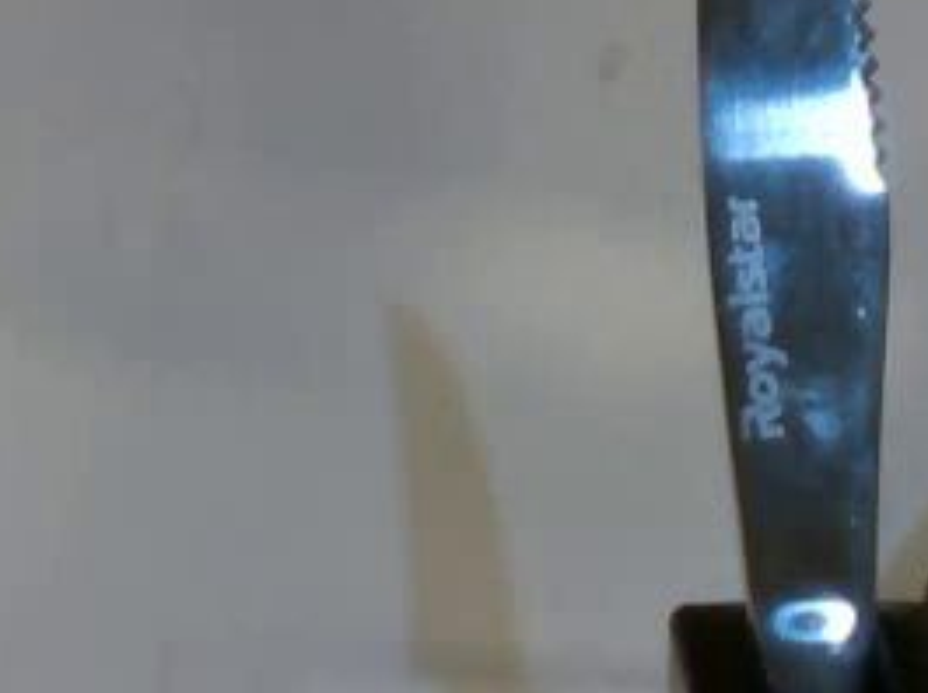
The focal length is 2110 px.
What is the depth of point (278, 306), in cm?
37.0
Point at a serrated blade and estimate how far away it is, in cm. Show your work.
Position in the image: (793, 148)
Opposite edges: (704, 179), (882, 165)
Apparent span = √((882 − 704)² + (179 − 165)²) = 179 px
True span ≈ 1.4 cm
Distance from the camera = focal length × true span ÷ apparent span = 2110 × 1.4 ÷ 179 = 16.5 cm
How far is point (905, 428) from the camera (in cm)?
34.9
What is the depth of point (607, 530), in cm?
34.8
